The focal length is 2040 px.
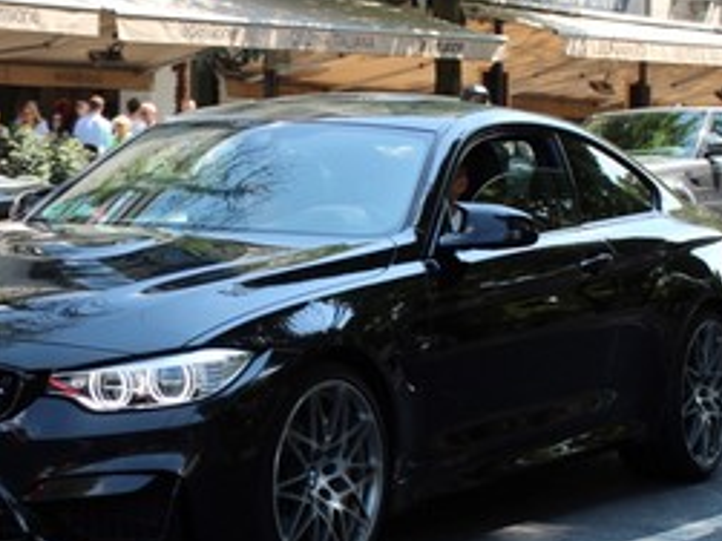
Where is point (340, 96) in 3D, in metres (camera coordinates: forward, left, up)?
(8.20, 0.08, 0.70)

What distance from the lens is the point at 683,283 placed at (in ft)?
27.7

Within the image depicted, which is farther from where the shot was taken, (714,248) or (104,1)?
(104,1)

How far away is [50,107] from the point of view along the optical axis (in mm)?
29836

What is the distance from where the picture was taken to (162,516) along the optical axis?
5.73 meters

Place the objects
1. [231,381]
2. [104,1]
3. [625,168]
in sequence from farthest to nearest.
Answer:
1. [104,1]
2. [625,168]
3. [231,381]

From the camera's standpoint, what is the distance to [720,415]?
8820mm

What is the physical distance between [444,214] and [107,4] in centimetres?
1390

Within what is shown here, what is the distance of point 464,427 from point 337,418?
0.77 metres

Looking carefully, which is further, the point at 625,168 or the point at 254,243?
the point at 625,168

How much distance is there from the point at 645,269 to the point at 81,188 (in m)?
2.28

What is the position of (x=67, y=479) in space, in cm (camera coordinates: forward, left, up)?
(564, 82, -58)

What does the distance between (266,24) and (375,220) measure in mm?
15845

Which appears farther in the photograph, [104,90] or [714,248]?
[104,90]

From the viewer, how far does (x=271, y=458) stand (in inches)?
234

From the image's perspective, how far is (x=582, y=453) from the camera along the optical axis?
306 inches

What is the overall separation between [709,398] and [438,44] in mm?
17281

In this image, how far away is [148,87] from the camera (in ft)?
98.0

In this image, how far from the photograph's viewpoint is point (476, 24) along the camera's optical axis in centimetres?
2910

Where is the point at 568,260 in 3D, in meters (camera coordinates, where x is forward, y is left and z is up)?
(7.67, -0.77, 0.04)

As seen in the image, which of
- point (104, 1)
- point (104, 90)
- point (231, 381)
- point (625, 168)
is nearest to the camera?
point (231, 381)

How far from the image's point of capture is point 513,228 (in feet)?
22.8

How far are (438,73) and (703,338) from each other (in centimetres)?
1918
